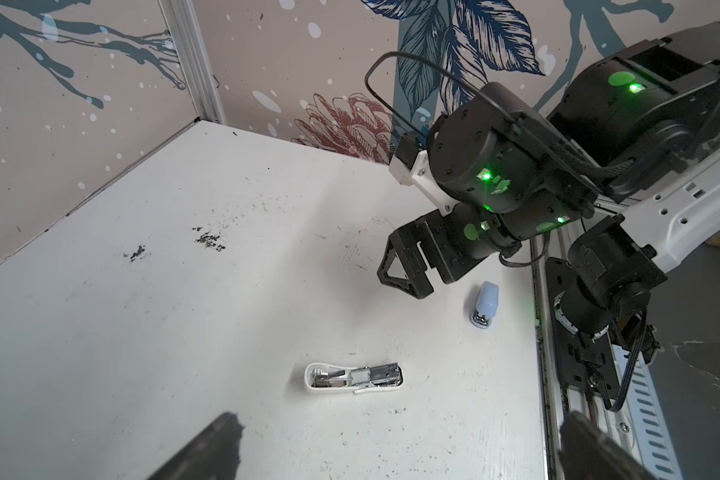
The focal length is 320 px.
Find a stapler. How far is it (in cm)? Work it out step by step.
Position in the image: (354, 378)
Edge pixels: (303, 378), (402, 378)
Size in the image = 402 - 303 = 99 px
Real size ≈ 10.9 cm
Distance from the camera = focal length × real size / size in the image = 320 × 10.9 / 99 = 35.2 cm
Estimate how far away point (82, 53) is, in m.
0.488
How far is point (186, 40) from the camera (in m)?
0.630
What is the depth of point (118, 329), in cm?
38.0
